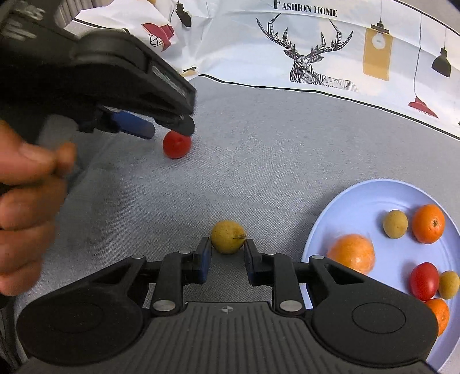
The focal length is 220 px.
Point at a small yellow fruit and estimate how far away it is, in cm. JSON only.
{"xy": [228, 237], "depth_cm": 14.3}
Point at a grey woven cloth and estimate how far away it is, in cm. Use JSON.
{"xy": [258, 149], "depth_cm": 23.5}
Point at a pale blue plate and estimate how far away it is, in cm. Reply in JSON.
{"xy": [358, 195], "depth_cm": 17.1}
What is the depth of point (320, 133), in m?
0.241
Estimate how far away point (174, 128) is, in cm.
17.0
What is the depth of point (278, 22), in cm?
32.0
